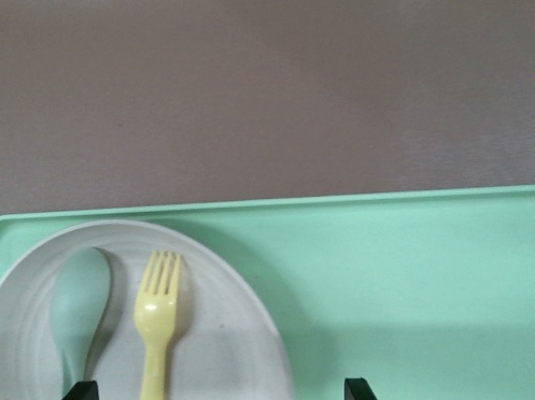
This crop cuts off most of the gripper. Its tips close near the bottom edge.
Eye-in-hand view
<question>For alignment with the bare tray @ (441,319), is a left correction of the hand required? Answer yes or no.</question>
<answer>No</answer>
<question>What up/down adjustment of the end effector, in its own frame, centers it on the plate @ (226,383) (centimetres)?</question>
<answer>Down: 3.6 cm</answer>
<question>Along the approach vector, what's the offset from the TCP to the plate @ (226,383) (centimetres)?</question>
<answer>7.6 cm</answer>
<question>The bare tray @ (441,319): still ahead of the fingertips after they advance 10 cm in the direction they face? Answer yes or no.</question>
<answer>No</answer>
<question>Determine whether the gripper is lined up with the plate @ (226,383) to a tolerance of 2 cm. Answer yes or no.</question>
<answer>No</answer>
